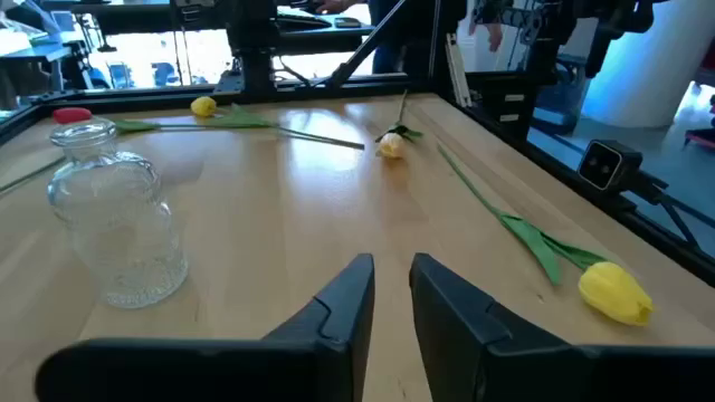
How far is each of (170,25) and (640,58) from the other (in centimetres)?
355.0

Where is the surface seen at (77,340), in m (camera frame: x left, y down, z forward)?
(0.192, 0.092, 0.242)

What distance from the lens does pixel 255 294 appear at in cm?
28.0

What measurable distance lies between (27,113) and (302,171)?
0.505 m

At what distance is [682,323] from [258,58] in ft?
2.235

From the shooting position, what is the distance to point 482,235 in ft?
1.137

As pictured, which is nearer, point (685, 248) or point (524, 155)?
point (685, 248)

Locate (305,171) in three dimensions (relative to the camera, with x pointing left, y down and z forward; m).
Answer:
(0.069, -0.042, 0.453)

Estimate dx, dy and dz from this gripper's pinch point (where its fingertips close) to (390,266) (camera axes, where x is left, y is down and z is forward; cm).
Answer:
(-1.5, 3.3, 19.9)

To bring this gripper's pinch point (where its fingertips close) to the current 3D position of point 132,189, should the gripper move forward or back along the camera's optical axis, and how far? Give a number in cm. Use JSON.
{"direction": "forward", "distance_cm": 12.8}

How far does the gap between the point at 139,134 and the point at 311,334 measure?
23.95 inches

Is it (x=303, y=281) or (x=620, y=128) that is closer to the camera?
(x=303, y=281)

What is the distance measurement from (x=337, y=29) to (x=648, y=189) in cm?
94.5

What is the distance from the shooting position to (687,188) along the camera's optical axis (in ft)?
7.854

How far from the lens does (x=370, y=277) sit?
87 millimetres

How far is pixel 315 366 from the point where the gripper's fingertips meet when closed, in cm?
7.6

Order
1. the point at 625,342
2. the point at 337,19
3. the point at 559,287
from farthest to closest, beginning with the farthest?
the point at 337,19, the point at 559,287, the point at 625,342

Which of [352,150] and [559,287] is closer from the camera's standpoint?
[559,287]

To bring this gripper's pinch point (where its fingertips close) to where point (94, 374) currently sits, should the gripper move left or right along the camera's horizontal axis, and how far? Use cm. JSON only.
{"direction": "left", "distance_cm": 3.7}

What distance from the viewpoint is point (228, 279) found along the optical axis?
0.293 m

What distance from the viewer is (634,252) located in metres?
0.329

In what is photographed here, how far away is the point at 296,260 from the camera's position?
31.4 centimetres

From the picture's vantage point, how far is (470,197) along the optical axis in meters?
0.407

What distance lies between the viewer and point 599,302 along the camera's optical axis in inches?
9.90

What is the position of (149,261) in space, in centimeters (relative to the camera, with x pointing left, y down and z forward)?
(15.1, 4.1, 25.7)

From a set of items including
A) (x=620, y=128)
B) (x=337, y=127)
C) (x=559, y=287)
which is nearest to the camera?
(x=559, y=287)

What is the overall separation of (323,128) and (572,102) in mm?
3289
